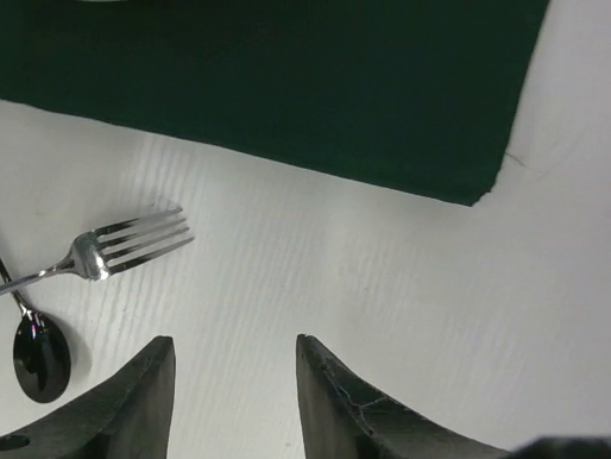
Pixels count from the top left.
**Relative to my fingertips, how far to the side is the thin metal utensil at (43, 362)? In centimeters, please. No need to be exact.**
11 cm left

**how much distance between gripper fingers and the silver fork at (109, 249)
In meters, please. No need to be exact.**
0.15 m

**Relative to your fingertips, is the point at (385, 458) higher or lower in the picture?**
lower

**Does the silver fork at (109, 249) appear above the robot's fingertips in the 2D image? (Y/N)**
Y

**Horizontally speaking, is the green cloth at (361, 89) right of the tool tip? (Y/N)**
Y

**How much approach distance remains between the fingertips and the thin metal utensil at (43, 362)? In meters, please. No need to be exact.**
0.07 m

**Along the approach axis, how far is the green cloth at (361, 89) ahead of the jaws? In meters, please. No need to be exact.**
0.16 m

